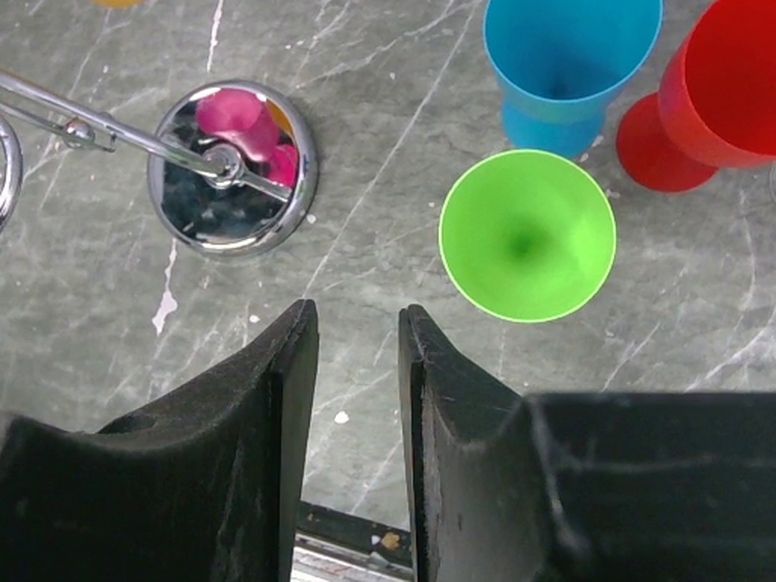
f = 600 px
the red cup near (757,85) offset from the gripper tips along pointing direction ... 194 millimetres
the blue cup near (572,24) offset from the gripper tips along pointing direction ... 239 millimetres
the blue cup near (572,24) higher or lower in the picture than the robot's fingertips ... Higher
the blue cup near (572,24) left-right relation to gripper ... Right
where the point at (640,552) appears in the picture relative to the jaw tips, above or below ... Below
